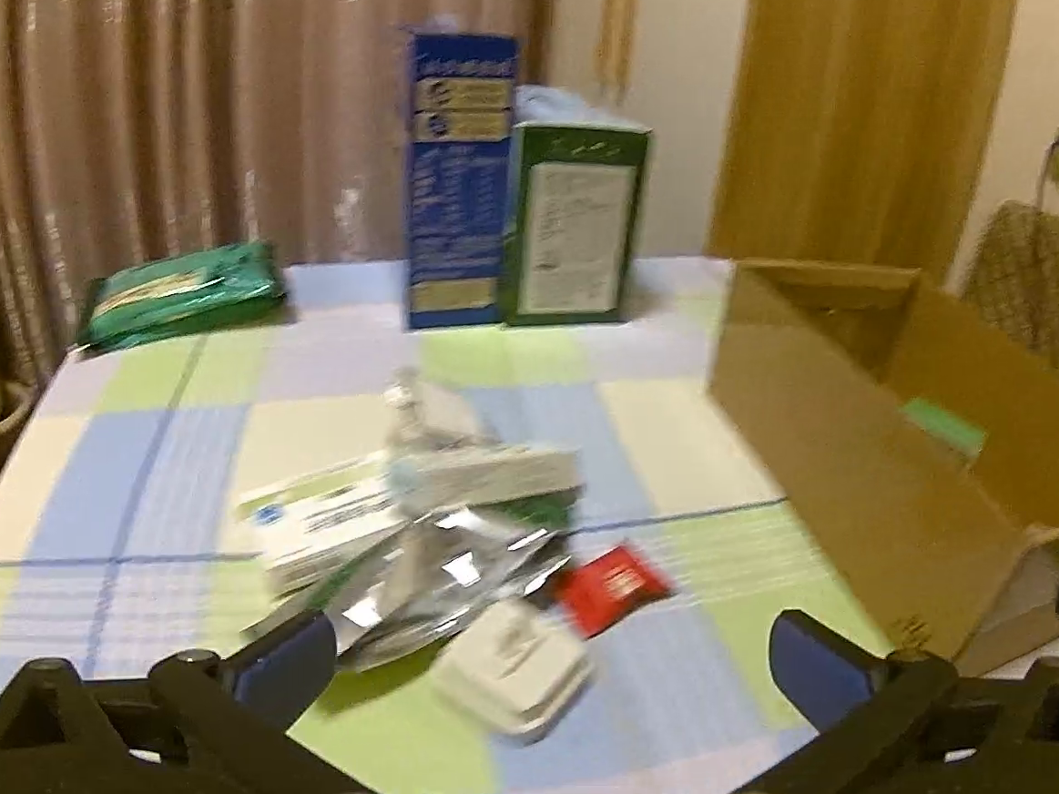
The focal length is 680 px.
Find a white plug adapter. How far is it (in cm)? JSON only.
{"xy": [515, 672], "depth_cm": 31.3}
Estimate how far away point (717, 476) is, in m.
0.500
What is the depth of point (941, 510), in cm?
32.3
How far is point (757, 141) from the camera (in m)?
0.777
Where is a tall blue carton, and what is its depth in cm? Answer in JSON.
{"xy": [461, 180], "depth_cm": 55.2}
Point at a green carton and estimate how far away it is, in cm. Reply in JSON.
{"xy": [575, 226], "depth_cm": 60.1}
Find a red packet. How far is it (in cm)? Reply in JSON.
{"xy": [616, 590], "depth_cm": 37.9}
